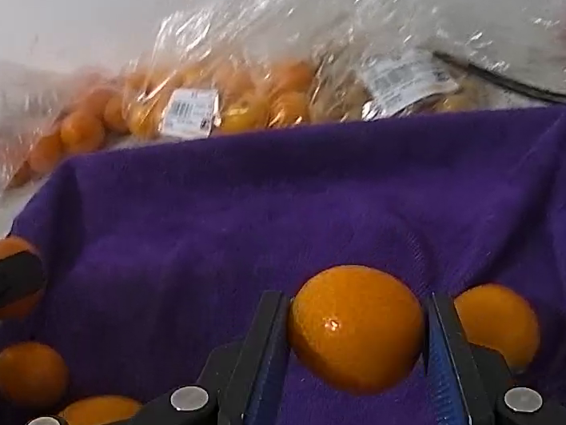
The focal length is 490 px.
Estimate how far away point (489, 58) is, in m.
0.30
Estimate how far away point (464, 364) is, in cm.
8.6
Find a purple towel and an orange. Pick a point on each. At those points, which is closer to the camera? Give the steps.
Purple towel: pixel (162, 244), depth ~ 26.0 cm
Orange: pixel (353, 316), depth ~ 10.5 cm
Comparison: 10.5 < 26.0
Closer to the camera: orange
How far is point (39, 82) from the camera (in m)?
0.34
